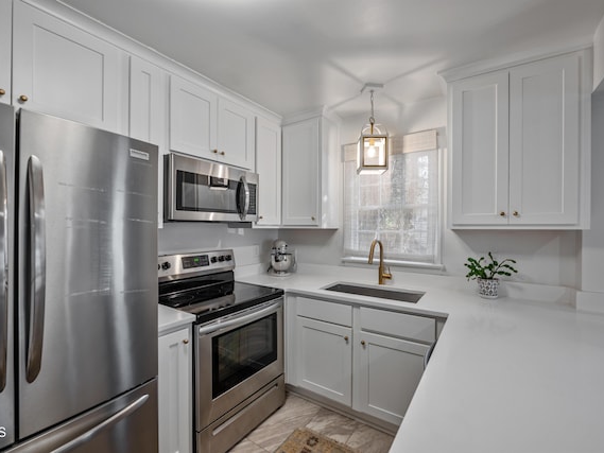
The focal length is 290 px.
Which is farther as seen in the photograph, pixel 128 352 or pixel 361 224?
pixel 361 224

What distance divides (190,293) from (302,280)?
0.92 meters

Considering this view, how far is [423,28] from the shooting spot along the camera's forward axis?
146 centimetres

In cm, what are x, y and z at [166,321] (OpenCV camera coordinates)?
(-68, 48, 147)

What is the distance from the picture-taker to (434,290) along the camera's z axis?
85.1 inches

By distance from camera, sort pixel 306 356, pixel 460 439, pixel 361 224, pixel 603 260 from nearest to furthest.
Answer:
pixel 460 439 < pixel 603 260 < pixel 306 356 < pixel 361 224

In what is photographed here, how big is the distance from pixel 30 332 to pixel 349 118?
2622 mm

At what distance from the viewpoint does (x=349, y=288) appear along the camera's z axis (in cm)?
250

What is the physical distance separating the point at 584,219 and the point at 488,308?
0.71 metres

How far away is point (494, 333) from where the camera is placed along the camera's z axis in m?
1.30

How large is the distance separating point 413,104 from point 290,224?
58.6 inches

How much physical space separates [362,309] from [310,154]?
56.1 inches

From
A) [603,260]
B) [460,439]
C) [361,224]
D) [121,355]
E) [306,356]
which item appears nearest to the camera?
[460,439]

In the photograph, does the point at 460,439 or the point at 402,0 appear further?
the point at 402,0

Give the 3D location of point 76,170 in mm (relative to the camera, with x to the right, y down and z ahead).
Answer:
(-820, -205, 1076)

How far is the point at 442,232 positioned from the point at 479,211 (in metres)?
0.47

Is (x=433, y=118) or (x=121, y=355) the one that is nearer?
(x=121, y=355)

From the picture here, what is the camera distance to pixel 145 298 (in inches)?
51.1

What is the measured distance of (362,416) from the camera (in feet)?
6.63

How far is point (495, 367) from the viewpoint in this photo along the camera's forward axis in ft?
3.21

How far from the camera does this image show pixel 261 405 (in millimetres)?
1999

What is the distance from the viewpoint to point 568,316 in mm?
1533

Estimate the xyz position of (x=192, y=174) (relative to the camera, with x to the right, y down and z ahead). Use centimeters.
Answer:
(-71, -34, 189)
